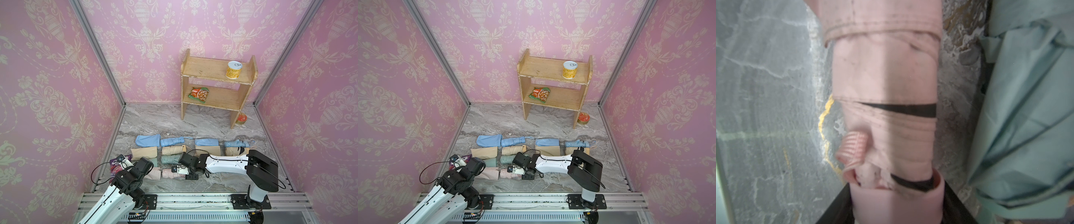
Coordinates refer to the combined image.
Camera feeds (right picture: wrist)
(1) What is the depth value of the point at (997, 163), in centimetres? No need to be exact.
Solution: 7
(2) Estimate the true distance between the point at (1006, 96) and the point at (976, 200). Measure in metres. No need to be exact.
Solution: 0.10
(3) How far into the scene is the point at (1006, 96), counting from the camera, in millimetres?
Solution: 65
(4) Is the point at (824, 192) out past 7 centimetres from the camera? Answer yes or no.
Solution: yes
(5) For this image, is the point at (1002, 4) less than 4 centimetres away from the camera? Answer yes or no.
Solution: no
